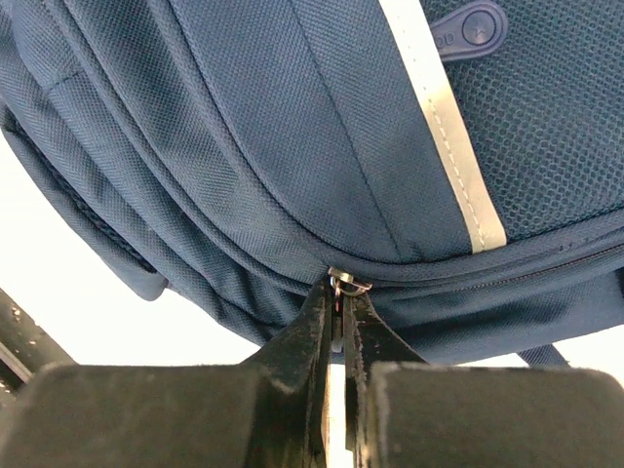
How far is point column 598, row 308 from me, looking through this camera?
13 centimeters.
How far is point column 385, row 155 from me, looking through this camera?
11 centimeters.
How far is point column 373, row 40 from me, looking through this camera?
11 centimeters.
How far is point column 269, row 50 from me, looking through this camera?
11 centimeters.
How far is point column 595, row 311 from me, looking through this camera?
13 centimeters.
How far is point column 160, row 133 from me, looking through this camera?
12 centimeters.
